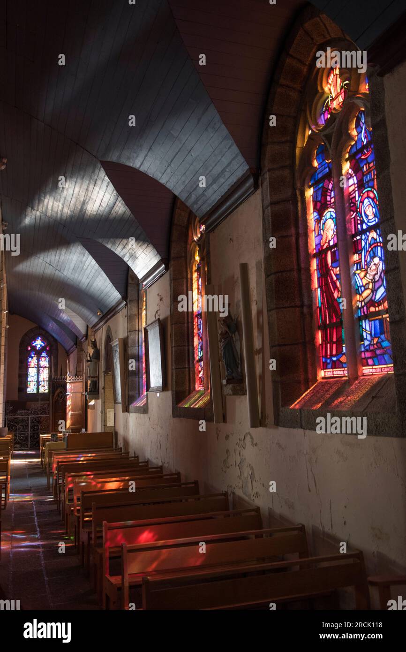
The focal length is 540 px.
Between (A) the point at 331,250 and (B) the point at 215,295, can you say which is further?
(B) the point at 215,295

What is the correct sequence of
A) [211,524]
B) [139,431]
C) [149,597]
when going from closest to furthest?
1. [149,597]
2. [211,524]
3. [139,431]

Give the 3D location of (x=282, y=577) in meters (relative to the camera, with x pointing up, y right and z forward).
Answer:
(-1.57, 0.50, 3.38)

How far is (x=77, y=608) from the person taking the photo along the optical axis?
485cm

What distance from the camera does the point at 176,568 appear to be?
3.74 m

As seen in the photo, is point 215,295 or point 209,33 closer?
point 209,33

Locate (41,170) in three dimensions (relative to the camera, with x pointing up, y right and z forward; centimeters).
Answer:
(284, -293, 985)

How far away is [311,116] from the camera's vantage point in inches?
207

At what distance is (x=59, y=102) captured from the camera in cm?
748

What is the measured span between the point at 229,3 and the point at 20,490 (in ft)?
35.1

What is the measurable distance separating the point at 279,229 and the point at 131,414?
7542mm

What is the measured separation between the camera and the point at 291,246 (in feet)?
17.7

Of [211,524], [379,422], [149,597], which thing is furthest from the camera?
[211,524]

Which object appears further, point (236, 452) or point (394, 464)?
point (236, 452)

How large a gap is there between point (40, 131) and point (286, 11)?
4.85 meters

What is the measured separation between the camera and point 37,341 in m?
27.8

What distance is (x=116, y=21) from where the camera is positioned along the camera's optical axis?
5695 mm

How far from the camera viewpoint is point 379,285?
14.0 ft

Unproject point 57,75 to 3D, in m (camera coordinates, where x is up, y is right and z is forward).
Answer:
(3.21, -1.87, 6.95)

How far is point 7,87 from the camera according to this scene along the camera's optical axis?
7574 millimetres

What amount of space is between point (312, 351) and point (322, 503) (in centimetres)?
144

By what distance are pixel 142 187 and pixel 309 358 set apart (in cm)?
458

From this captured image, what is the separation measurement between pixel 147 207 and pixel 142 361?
436 cm
